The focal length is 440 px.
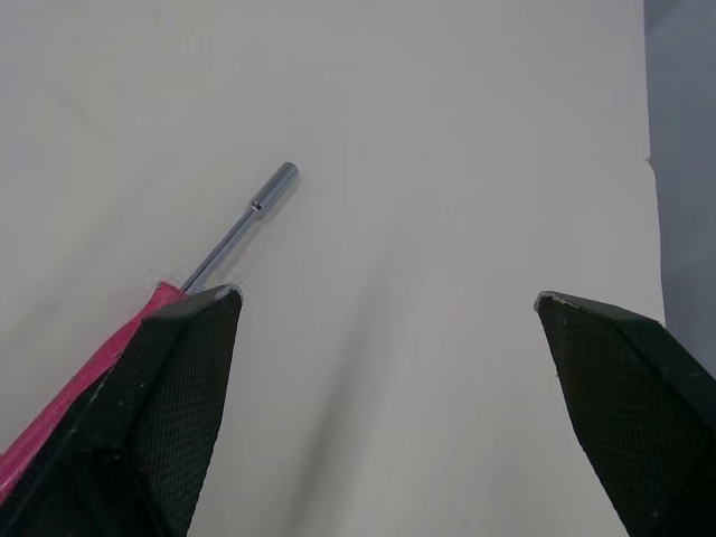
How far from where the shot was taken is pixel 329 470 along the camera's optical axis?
15.6 centimetres

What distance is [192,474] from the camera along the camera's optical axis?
0.229 ft

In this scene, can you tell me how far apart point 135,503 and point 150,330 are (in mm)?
24

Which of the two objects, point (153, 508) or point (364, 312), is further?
point (364, 312)

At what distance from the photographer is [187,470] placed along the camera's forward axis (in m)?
0.07

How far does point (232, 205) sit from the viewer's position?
192 millimetres

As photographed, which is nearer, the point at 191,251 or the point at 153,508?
the point at 153,508

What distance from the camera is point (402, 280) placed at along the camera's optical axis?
0.668 feet

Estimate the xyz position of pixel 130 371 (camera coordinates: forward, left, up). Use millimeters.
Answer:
(61, 32, -14)

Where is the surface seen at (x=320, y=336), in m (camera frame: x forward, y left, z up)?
(0.179, 0.016, -0.026)

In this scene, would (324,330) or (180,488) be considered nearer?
(180,488)

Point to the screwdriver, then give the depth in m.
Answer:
(225, 239), 0.184 m

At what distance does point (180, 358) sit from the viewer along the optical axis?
0.219 feet

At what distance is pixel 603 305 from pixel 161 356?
79 mm

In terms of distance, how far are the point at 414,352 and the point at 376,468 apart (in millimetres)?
49

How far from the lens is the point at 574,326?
0.09m

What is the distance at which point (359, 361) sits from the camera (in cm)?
17.9

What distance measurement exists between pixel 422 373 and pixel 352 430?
0.04 meters
